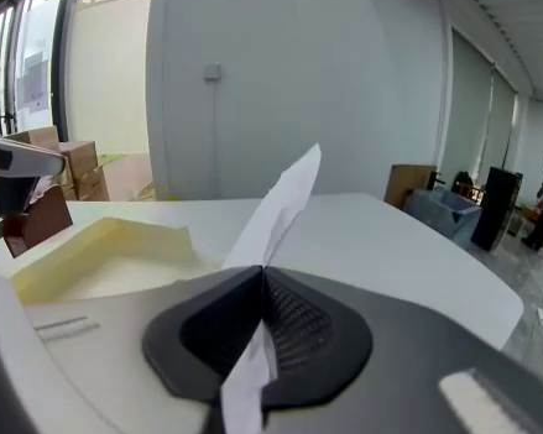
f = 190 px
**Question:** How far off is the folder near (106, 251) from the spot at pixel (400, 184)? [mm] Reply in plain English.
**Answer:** Around 1799 mm, point to point.

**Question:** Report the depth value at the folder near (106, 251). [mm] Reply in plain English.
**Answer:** Approximately 306 mm.

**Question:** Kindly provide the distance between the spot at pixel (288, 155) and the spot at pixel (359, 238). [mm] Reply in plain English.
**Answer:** Roughly 789 mm.

